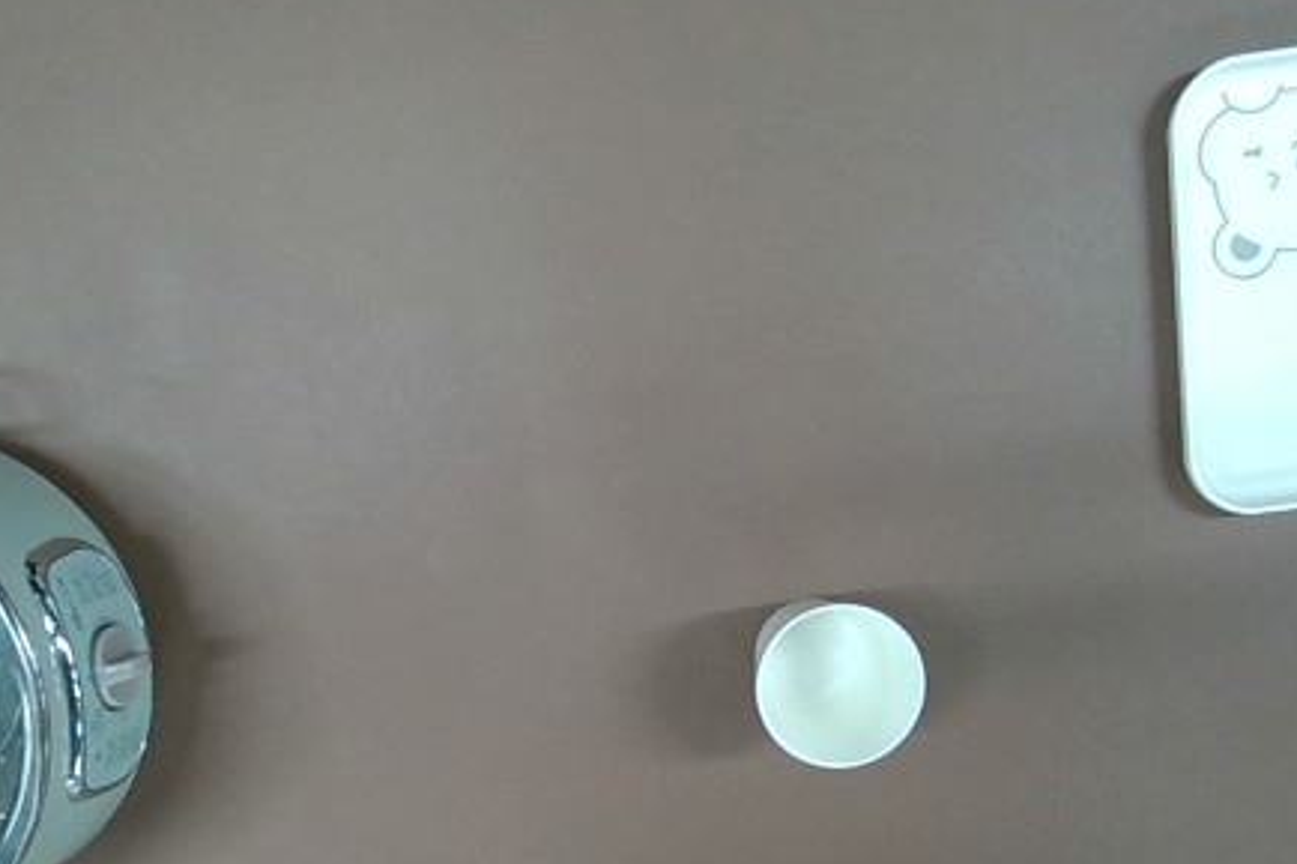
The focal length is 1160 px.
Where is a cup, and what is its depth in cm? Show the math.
Location: (835, 671)
Edges: (754, 683), (924, 683)
Size in the image = 924 − 754 = 170 px
Physical size ≈ 7.8 cm
Distance = focal length × physical size ÷ size in the image = 1160 × 7.8 ÷ 170 = 53.2 cm
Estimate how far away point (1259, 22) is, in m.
0.558
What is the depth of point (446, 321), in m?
0.597
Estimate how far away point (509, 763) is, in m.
0.631
